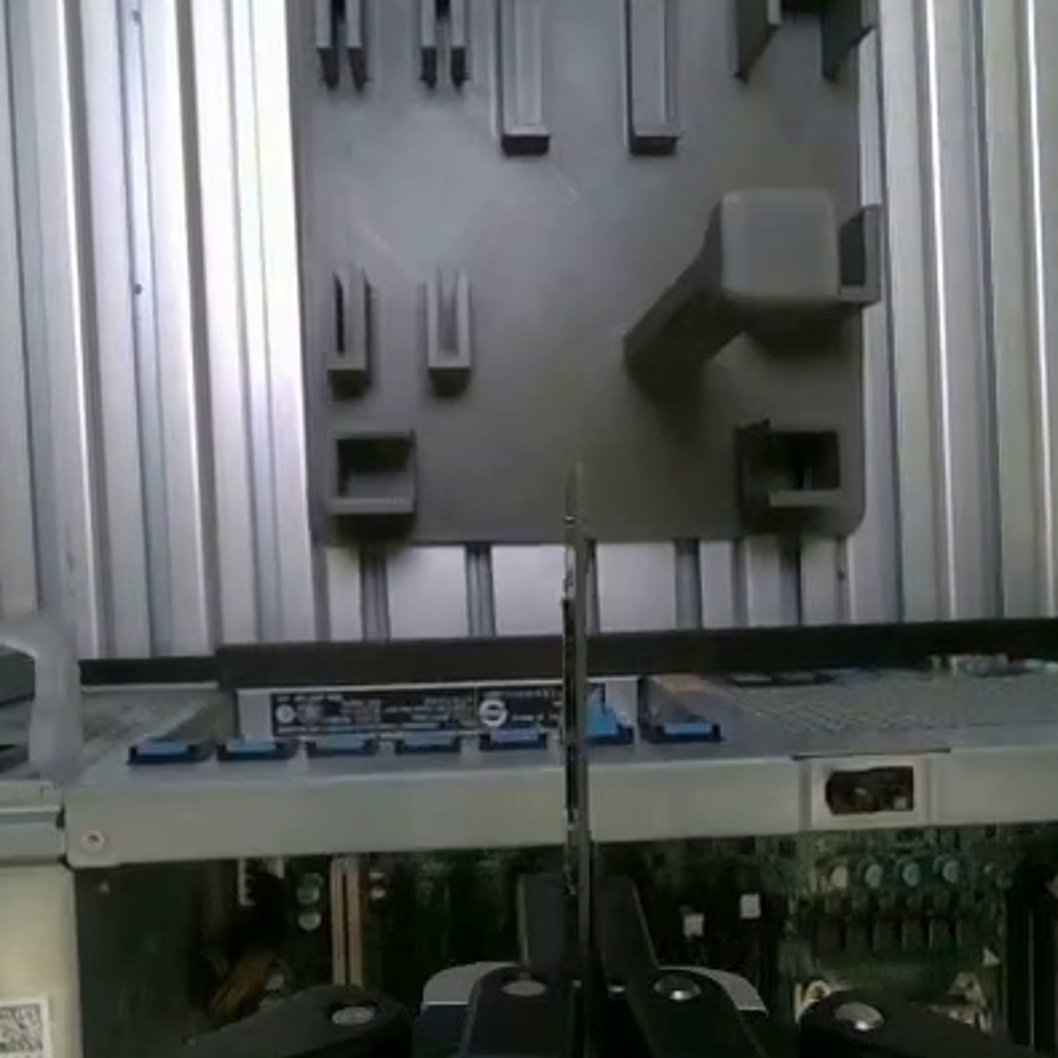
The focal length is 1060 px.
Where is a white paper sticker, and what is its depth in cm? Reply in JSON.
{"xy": [20, 1021], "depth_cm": 22.4}
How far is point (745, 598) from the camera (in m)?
0.401
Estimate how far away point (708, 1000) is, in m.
0.108
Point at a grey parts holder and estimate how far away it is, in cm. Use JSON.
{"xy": [590, 237], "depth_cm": 38.7}
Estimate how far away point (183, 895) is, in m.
0.312
